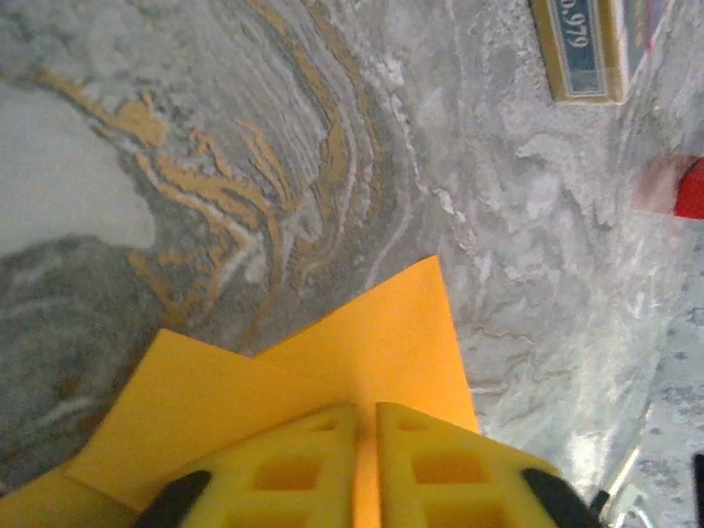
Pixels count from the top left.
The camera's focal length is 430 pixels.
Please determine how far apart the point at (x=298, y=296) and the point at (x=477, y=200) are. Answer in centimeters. 5.8 cm
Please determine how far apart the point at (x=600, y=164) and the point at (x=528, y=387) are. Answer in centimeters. 9.6 cm
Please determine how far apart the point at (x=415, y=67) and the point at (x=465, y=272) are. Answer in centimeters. 5.5 cm
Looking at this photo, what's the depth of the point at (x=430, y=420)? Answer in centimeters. 8.0 cm
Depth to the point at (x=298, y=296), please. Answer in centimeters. 7.5 cm
